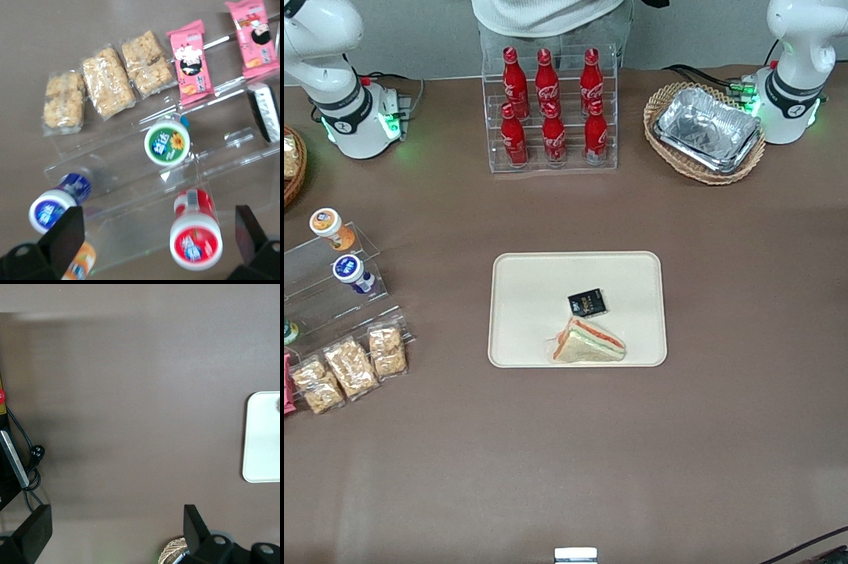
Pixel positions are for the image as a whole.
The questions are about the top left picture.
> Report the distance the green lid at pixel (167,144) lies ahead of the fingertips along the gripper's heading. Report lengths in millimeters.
160
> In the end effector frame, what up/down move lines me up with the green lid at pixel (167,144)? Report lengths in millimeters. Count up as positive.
+3
